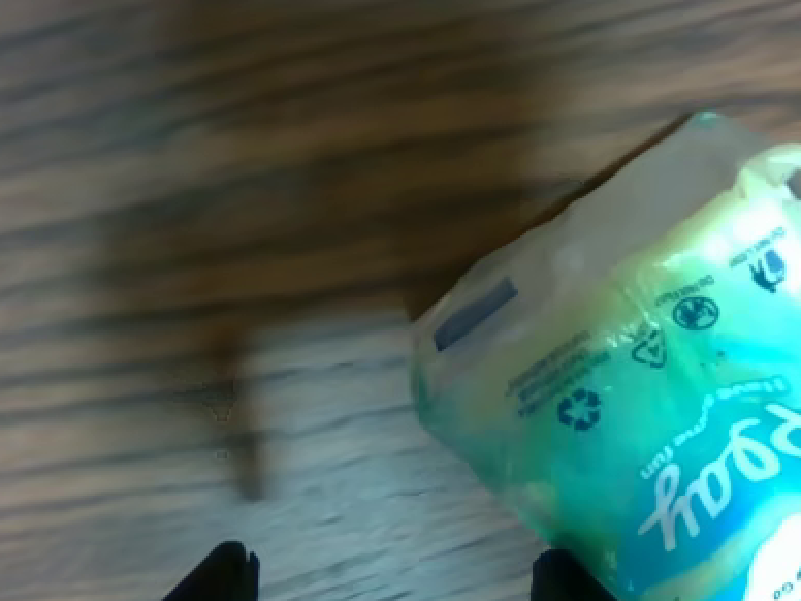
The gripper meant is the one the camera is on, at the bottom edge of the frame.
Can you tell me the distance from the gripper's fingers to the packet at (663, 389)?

0.044 meters

